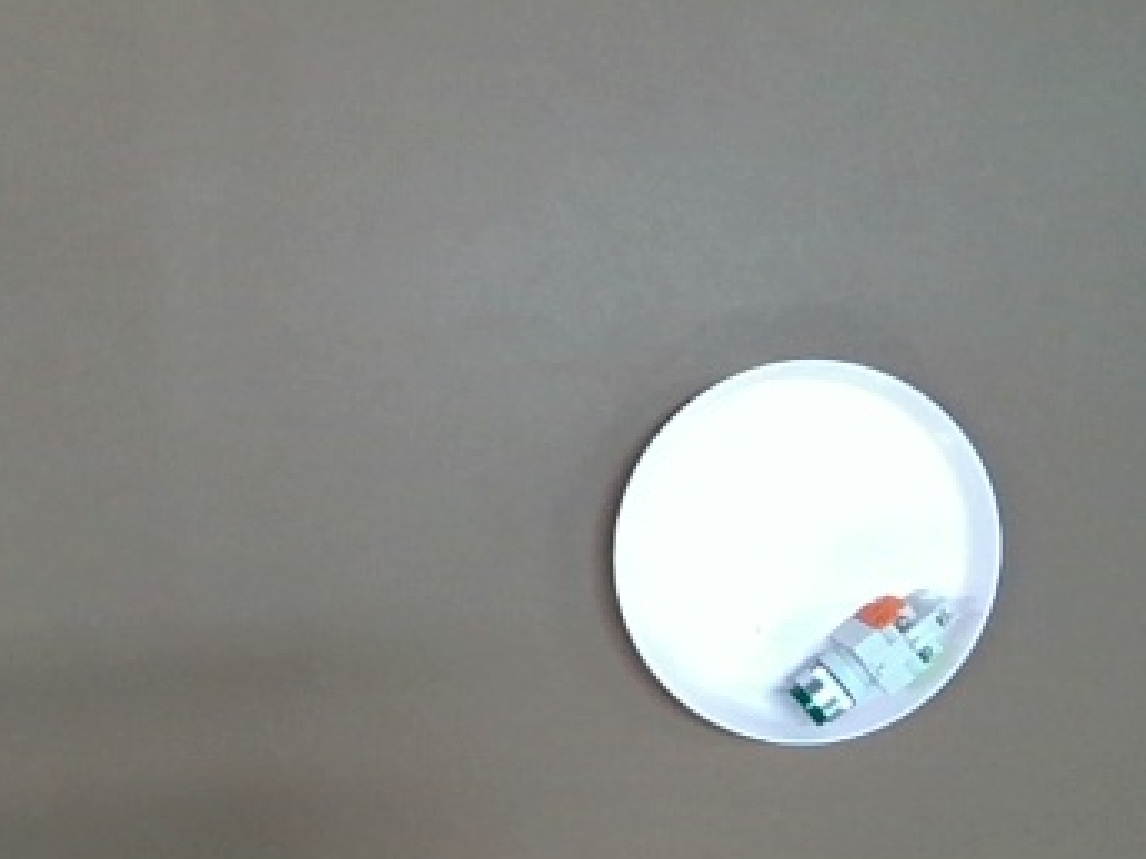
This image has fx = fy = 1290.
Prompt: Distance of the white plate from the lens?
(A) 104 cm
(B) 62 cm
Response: B

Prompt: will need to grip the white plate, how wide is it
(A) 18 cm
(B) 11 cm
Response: A

